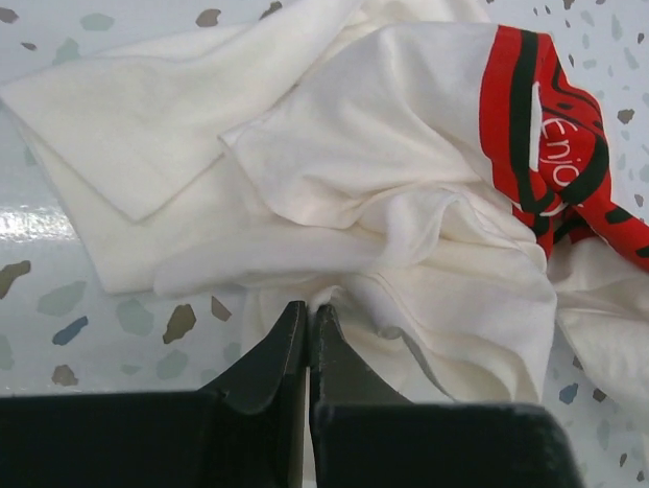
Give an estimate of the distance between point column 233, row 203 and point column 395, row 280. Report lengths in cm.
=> 9.7
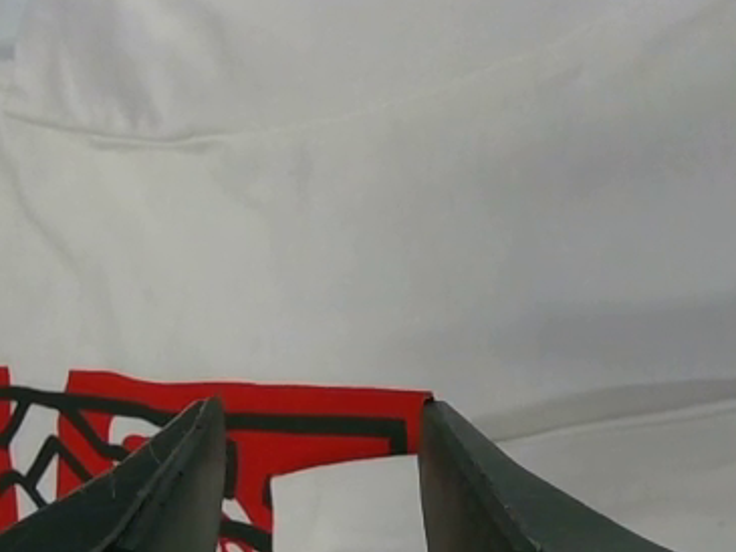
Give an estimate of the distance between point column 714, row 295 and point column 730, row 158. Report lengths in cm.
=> 3.2
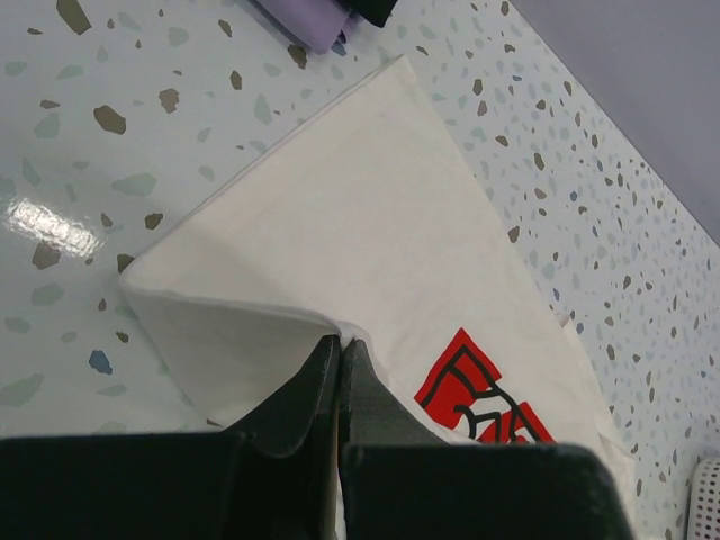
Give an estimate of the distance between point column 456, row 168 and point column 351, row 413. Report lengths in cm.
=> 37.0
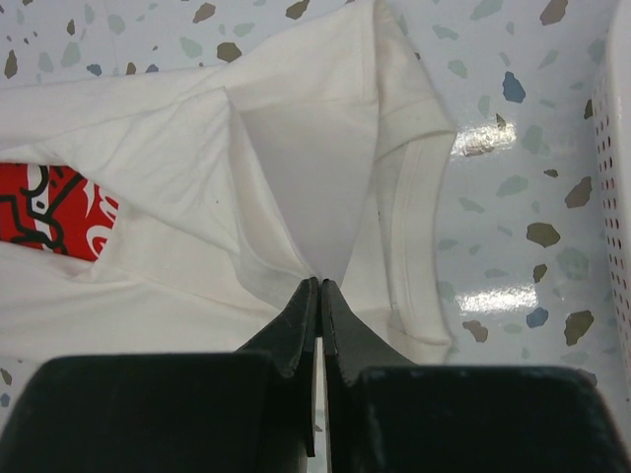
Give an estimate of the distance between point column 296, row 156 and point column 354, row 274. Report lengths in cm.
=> 9.7
